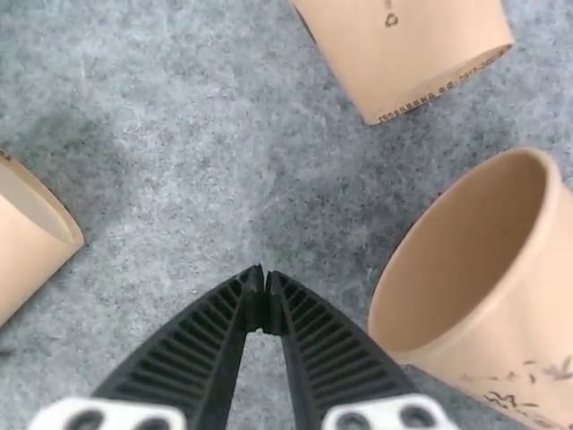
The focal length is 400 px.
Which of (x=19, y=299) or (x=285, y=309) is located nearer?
(x=285, y=309)

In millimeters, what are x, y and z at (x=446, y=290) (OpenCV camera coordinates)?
(54, 27, 146)

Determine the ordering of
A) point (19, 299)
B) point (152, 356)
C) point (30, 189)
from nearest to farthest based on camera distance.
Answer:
point (152, 356)
point (19, 299)
point (30, 189)

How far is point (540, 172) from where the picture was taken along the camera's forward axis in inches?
4.10

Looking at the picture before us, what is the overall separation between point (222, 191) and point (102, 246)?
0.177 feet

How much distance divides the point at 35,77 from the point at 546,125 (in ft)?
0.706

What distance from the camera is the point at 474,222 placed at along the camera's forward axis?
144 millimetres

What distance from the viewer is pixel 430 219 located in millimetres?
155

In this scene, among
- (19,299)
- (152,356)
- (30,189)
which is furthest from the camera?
(30,189)

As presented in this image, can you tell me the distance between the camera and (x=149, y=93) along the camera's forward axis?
17.1 centimetres

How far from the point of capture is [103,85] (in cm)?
17.2

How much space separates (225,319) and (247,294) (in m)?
0.012

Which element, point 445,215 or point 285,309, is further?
point 445,215

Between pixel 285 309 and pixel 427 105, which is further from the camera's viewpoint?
pixel 427 105

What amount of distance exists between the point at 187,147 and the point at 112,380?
0.106 m

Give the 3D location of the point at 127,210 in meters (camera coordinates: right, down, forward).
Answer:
(-0.069, -0.002, 0.167)

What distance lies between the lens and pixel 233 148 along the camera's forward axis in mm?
168

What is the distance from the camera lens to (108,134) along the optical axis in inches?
6.71

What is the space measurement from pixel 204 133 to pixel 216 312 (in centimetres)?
8.7

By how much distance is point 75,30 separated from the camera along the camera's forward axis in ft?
0.574

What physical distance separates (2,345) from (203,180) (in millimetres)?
105

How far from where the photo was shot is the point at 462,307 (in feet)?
0.462

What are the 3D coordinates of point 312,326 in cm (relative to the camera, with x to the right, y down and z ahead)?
(0.4, 2.8, 10.3)
